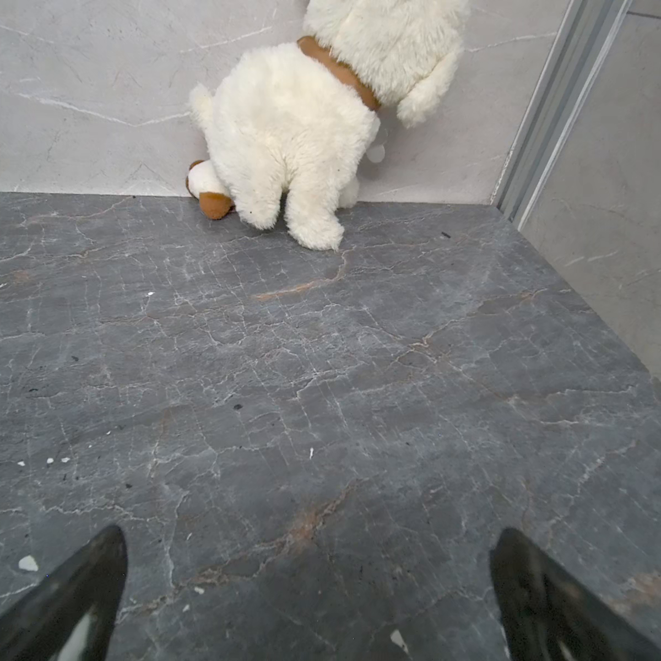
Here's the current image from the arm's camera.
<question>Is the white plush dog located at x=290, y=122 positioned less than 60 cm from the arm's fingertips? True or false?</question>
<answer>true</answer>
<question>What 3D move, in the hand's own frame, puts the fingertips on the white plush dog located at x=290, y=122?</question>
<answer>left 2.4 cm, then up 9.5 cm, then forward 26.6 cm</answer>
